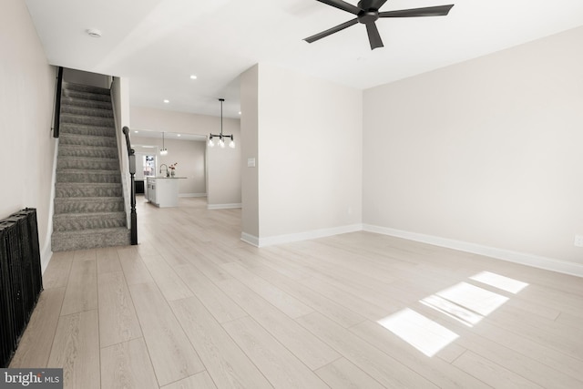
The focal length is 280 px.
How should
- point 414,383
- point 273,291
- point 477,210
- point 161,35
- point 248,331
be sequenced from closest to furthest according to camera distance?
point 414,383, point 248,331, point 273,291, point 161,35, point 477,210

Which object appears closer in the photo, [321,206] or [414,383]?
[414,383]

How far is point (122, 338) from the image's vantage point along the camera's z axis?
1705 mm

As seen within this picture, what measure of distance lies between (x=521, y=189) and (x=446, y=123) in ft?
4.18

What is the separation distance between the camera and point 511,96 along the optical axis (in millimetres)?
3371

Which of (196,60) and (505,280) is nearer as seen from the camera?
(505,280)

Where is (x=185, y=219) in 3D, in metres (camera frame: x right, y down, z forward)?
(-2.40, 0.56, 6.32)

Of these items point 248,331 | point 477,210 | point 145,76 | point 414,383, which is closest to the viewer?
point 414,383

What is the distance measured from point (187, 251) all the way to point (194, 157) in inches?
393

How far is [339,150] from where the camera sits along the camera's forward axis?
488 centimetres

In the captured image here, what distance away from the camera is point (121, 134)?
487cm

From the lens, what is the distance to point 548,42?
3.09 meters

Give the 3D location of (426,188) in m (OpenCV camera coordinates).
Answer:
(2.08, -0.10, 4.29)

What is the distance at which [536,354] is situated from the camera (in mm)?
1581

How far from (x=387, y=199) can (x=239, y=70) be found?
3205 mm

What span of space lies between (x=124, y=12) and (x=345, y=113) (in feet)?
11.3

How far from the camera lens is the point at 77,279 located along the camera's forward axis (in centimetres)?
267

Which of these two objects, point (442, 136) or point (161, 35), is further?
point (442, 136)

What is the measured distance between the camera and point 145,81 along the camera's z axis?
469cm

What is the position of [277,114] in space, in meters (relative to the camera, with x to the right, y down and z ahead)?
(-0.21, -1.17, 4.09)

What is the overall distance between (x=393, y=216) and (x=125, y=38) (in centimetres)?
451

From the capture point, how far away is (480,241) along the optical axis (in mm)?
3693

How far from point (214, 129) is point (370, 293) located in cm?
654
